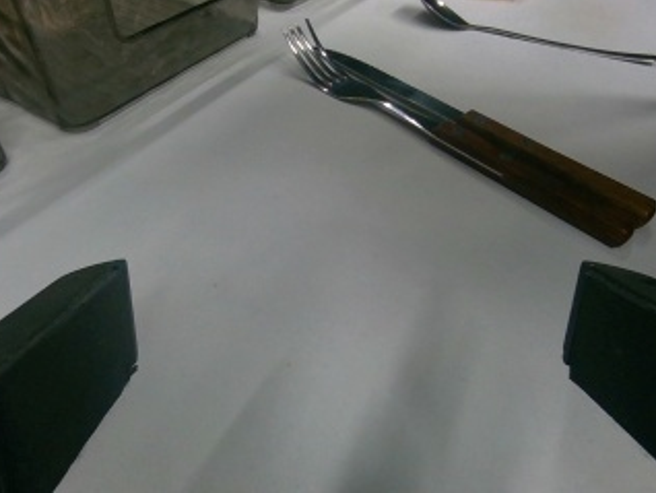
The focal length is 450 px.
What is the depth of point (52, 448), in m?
0.063
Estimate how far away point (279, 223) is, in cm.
18.6
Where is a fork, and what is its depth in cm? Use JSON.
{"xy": [578, 207], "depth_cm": 19.6}
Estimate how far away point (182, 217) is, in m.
0.182
